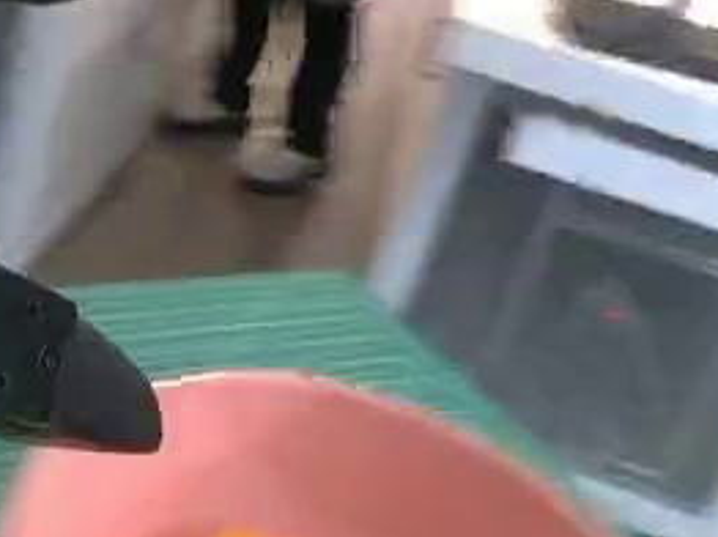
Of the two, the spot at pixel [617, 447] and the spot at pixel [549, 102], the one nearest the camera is the spot at pixel [549, 102].
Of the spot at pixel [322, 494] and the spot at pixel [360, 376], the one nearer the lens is the spot at pixel [322, 494].
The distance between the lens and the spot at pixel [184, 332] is 551 millimetres.
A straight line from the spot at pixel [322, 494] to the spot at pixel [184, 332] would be 191 millimetres long.
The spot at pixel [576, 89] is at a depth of 1107 millimetres.
